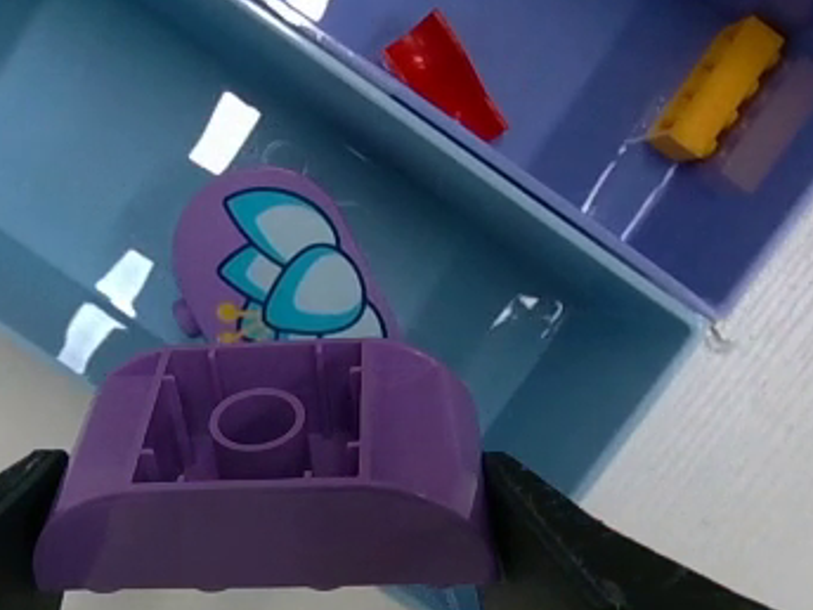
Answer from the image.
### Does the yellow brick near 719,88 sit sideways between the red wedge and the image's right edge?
Yes

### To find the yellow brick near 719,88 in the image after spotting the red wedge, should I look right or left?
Right

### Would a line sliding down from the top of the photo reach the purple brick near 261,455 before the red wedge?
No

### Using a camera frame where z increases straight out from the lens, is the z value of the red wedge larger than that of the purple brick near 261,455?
Yes

